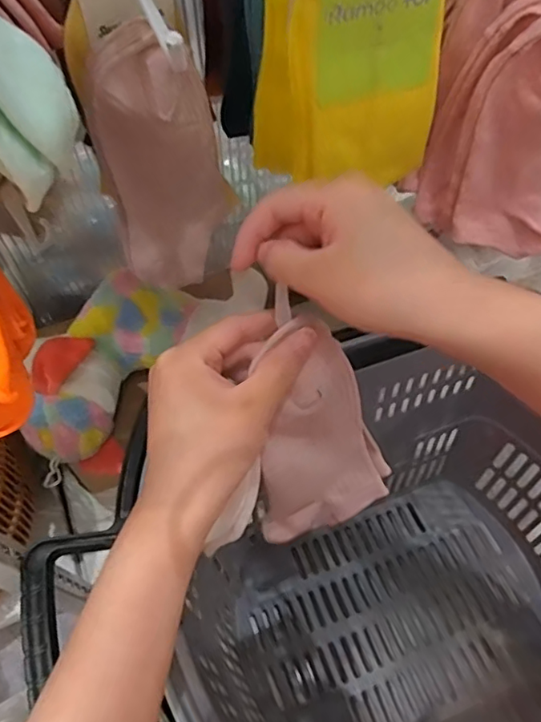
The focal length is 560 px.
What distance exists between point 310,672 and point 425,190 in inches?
21.78

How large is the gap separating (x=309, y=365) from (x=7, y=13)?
226 millimetres

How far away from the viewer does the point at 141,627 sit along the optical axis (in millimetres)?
246

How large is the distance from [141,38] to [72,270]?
448 millimetres

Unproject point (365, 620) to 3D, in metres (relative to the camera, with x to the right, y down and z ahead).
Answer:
(0.119, 0.323, 0.701)

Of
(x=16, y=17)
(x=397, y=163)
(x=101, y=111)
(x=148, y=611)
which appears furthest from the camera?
(x=397, y=163)

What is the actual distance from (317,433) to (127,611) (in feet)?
0.484

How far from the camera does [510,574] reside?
2.345 ft

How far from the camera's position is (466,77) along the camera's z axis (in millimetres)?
326

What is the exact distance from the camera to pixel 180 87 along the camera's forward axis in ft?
1.067

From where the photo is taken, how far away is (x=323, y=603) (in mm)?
708

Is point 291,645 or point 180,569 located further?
point 291,645

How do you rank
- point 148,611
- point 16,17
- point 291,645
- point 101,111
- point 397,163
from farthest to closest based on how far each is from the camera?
point 291,645 → point 397,163 → point 101,111 → point 16,17 → point 148,611

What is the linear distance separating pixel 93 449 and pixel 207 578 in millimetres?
179

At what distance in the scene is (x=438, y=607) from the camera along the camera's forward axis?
69.1cm

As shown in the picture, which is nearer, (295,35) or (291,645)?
(295,35)

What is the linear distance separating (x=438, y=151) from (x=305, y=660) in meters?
0.579

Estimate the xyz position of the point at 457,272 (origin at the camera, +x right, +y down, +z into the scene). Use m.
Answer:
(0.081, -0.039, 0.246)

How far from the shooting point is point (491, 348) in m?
0.237

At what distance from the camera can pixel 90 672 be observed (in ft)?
0.775

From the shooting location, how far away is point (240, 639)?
0.675 m

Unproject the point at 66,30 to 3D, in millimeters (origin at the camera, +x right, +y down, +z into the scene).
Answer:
(-106, -173, 295)

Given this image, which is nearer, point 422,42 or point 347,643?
point 422,42
